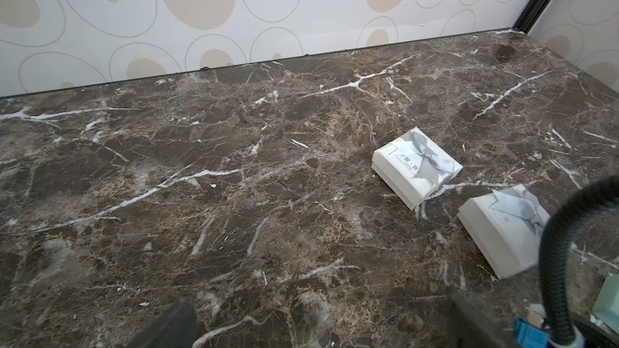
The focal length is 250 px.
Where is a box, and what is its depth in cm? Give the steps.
Location: (413, 165)
Edge pixels: (393, 141), (437, 189)
Size in the image = sqrt((437 - 393)**2 + (189 - 141)**2) = 65 px
True size ~ 7.1 cm
Depth = focal length * true size / size in the image = 250 * 7.1 / 65 = 27.3 cm
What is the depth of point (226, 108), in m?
0.366
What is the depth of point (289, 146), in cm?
33.5
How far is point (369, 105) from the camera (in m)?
0.398
